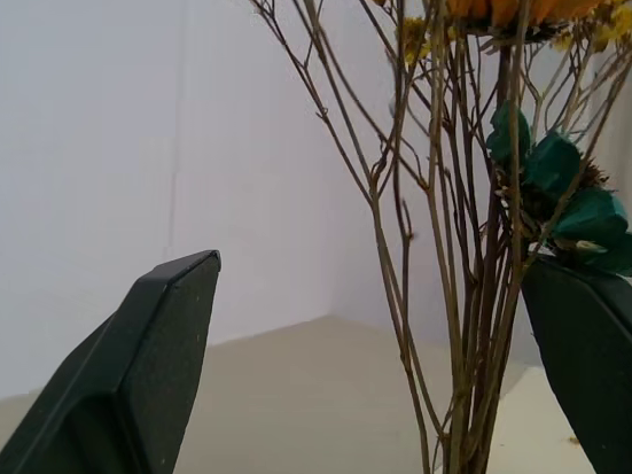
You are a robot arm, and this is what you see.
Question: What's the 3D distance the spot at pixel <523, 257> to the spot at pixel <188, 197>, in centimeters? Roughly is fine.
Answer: approx. 57 centimeters

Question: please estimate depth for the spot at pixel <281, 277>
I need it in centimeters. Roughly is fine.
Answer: approx. 78 centimeters

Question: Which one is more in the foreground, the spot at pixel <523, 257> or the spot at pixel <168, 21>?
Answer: the spot at pixel <523, 257>

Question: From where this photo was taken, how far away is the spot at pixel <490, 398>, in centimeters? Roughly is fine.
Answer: approx. 15 centimeters

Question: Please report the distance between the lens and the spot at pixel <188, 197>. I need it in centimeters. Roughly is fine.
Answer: approx. 62 centimeters

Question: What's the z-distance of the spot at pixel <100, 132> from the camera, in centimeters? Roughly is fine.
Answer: approx. 52 centimeters

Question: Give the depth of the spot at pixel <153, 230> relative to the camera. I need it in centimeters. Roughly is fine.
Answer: approx. 58 centimeters

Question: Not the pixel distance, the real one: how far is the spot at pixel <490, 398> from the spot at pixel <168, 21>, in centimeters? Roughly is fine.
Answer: approx. 58 centimeters

